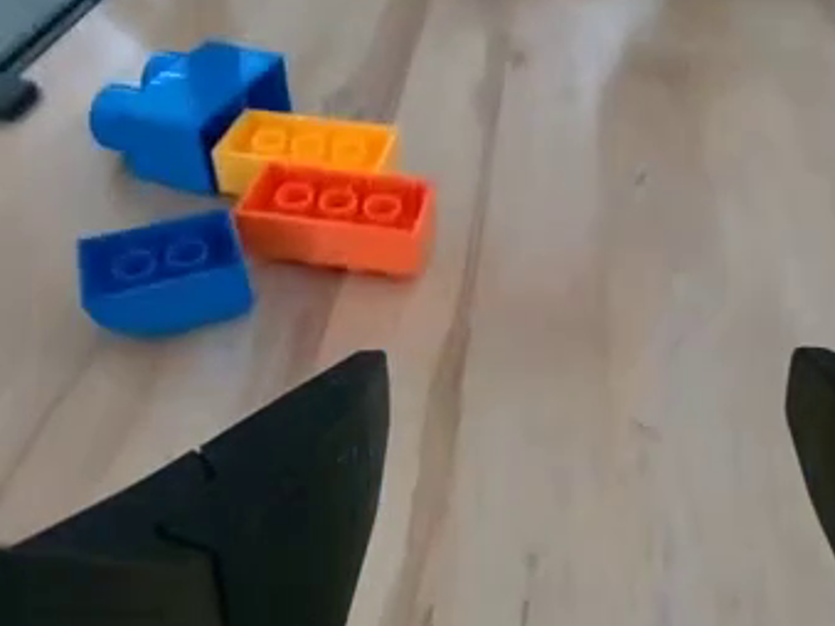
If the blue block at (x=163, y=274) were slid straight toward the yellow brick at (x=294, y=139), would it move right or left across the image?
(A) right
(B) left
(A) right
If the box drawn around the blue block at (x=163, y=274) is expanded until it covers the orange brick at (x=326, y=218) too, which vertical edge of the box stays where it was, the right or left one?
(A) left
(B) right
(A) left
